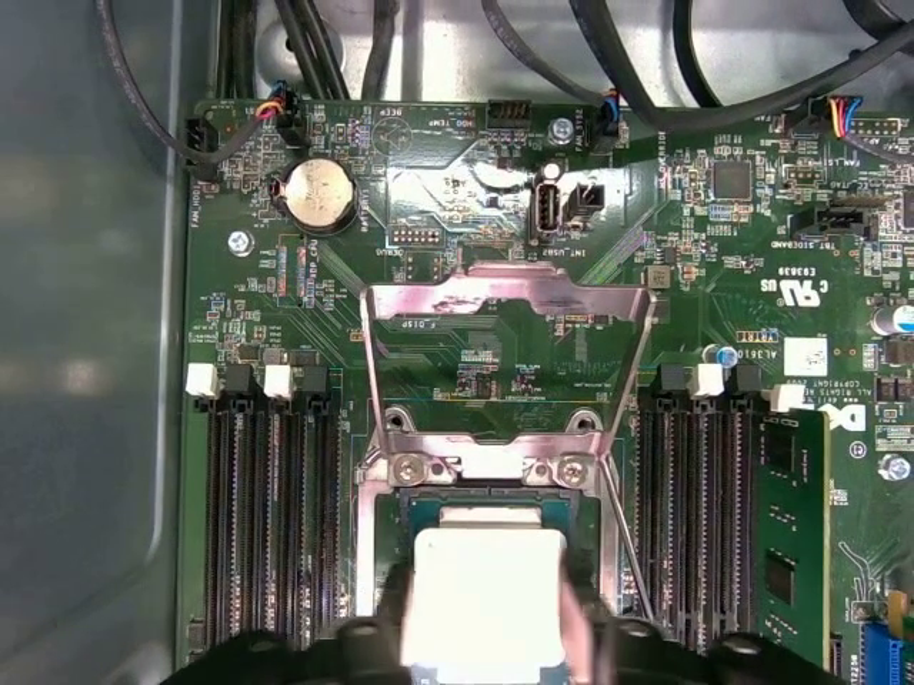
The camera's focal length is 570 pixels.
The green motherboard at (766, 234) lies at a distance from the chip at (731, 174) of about 21 millimetres.
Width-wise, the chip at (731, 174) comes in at 11 millimetres.
